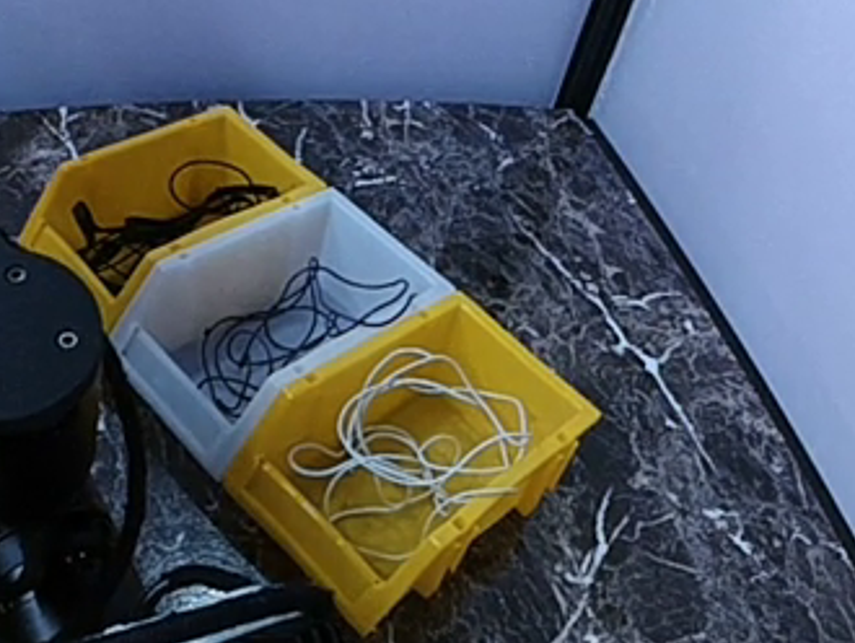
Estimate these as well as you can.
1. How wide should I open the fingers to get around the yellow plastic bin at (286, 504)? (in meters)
0.124
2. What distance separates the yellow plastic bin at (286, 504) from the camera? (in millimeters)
458
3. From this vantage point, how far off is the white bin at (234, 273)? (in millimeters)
542
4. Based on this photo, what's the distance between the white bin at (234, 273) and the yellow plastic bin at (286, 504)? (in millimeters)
171
